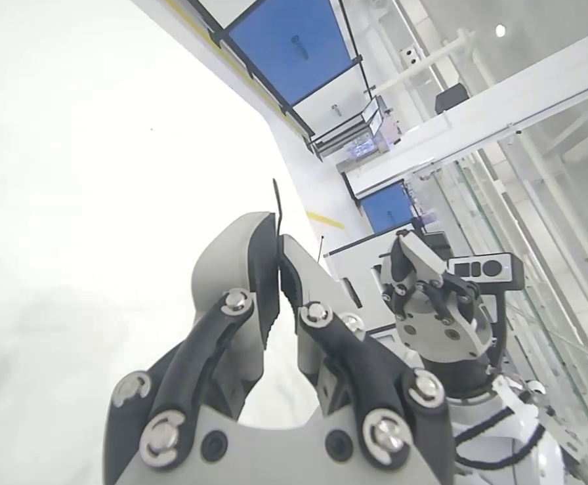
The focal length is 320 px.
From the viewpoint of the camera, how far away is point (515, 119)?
2765 mm

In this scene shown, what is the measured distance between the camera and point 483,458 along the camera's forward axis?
264 millimetres

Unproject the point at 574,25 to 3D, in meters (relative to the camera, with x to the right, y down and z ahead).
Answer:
(2.622, -2.031, 2.779)

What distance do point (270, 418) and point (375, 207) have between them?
182.56 inches

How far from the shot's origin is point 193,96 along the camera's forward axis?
42.7 centimetres

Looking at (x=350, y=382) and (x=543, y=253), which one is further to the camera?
(x=543, y=253)

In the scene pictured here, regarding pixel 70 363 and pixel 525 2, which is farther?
pixel 525 2

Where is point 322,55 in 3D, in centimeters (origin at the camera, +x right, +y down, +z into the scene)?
(26.9, -176.8, 277.2)

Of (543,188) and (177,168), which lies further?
(543,188)

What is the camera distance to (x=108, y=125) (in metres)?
0.260

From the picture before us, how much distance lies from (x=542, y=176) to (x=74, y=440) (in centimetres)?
525.1

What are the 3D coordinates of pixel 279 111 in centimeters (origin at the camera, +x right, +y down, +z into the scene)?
(-15.8, -146.2, 328.0)

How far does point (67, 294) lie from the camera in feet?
0.588

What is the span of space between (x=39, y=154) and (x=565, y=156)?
5.215 m

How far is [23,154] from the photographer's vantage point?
18.4cm

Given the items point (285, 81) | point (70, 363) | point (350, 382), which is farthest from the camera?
point (285, 81)

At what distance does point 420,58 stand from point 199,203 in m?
5.303

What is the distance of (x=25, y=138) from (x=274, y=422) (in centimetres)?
33.1

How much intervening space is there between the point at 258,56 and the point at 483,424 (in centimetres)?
284.5

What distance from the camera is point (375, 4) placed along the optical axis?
4.471 m

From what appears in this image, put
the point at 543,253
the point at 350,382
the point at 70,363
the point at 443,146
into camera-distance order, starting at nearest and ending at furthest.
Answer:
the point at 350,382, the point at 70,363, the point at 443,146, the point at 543,253

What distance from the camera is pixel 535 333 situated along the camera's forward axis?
475.9 centimetres

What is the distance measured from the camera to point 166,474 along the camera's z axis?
6.0 cm
